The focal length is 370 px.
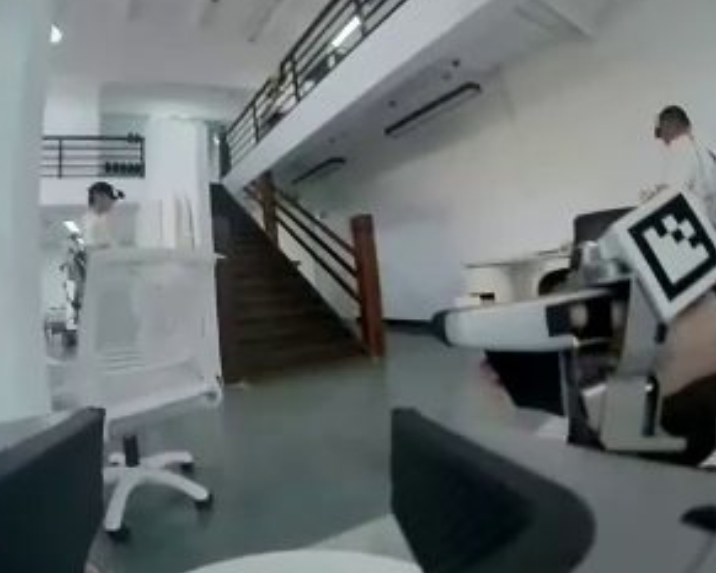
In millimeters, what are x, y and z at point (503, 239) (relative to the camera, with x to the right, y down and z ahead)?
(1472, -444, 3811)

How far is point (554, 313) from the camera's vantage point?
23.5 cm

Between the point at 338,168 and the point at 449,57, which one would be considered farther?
the point at 338,168

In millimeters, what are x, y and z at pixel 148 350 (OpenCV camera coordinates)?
(-623, 214, 1011)

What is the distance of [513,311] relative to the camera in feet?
0.806

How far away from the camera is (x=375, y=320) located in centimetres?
376.5

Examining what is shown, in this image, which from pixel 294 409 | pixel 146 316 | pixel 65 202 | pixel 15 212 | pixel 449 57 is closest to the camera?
pixel 15 212

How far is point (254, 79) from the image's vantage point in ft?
17.505

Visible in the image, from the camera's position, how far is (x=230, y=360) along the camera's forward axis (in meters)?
2.771

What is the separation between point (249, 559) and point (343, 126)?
4164mm

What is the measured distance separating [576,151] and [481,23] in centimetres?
141.2

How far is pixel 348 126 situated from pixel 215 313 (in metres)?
2.717

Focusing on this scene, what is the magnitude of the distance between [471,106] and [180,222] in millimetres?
3165

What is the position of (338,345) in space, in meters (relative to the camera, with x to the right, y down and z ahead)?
(-0.184, 0.587, 3.741)

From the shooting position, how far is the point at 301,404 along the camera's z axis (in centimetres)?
229.2

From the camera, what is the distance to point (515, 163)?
3549 millimetres

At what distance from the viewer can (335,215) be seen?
5539 millimetres

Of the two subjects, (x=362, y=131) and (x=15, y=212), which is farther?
(x=362, y=131)

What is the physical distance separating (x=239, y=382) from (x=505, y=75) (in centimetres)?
375.2

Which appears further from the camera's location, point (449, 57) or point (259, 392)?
point (449, 57)

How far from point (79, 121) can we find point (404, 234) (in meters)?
5.199

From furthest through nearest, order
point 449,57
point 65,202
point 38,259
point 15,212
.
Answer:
point 65,202 → point 449,57 → point 38,259 → point 15,212

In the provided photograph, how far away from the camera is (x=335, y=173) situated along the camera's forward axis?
17.831ft
